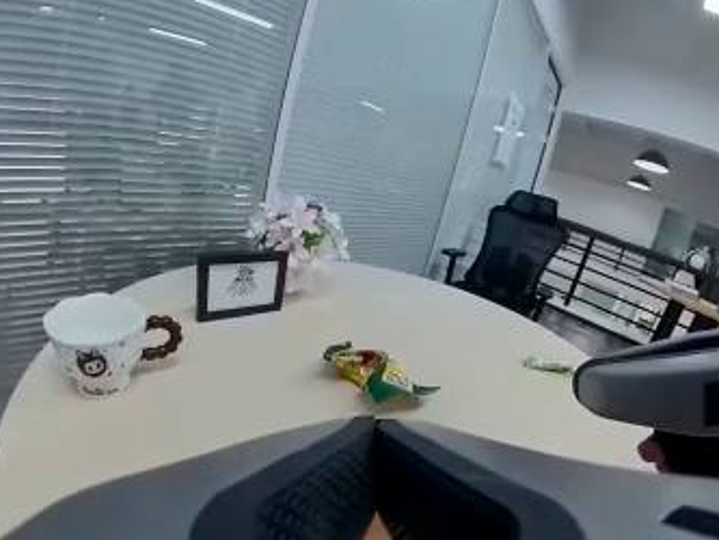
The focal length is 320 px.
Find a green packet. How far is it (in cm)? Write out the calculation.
Position in the image: (368, 368)
Opposite edges: (333, 345), (410, 397)
Size in the image = √((410 − 333)² + (397 − 345)²) = 93 px
Actual size ≈ 12.2 cm
Depth = focal length × actual size / size in the image = 320 × 12.2 / 93 = 42.0 cm
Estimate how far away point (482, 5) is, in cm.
130.0
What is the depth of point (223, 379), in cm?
37.0
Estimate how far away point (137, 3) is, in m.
0.469
